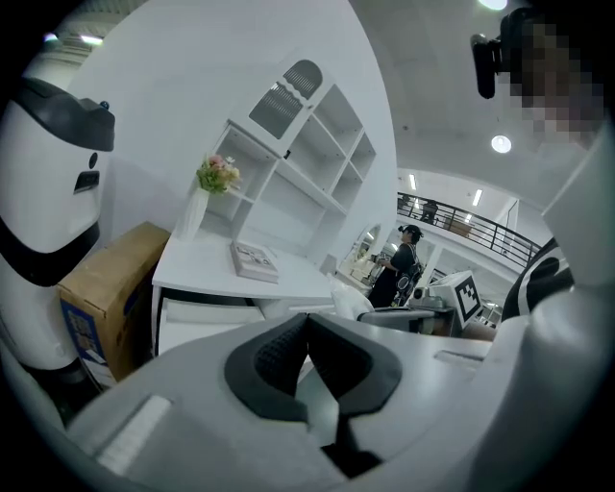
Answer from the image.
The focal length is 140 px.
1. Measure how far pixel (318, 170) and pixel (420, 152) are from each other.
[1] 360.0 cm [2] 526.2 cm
[2]
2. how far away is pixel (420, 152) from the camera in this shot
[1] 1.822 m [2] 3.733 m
[2]
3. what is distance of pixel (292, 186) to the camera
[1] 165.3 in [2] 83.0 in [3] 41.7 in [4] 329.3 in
[3]
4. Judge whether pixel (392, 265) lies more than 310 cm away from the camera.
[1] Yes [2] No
[2]
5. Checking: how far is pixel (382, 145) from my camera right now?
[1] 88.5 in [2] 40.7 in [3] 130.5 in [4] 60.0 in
[4]
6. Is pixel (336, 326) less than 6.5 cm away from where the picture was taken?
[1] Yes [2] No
[2]
